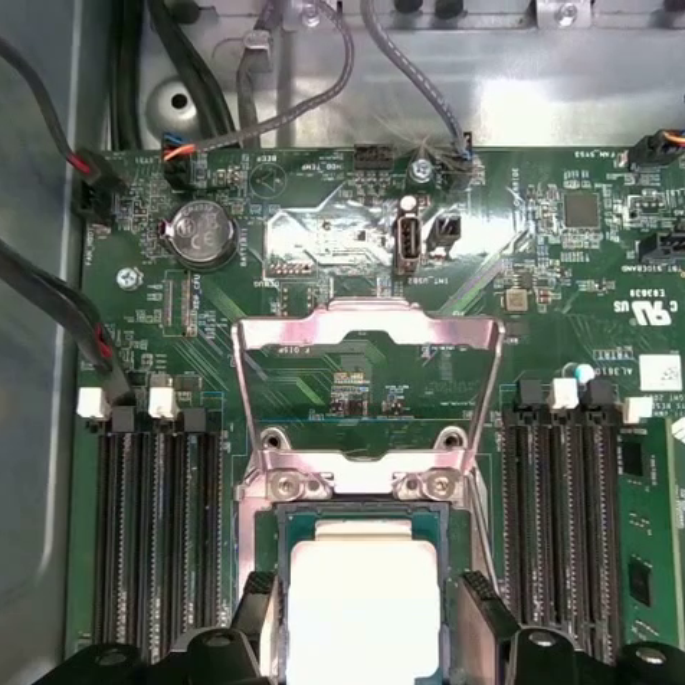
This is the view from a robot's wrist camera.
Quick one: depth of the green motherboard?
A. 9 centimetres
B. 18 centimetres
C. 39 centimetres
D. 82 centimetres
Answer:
B. 18 centimetres
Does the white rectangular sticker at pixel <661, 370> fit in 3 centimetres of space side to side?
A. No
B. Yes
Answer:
B. Yes
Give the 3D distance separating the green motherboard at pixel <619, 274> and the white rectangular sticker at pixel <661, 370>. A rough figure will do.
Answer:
3 centimetres
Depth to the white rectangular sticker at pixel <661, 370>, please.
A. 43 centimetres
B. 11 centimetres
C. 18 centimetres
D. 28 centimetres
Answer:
C. 18 centimetres
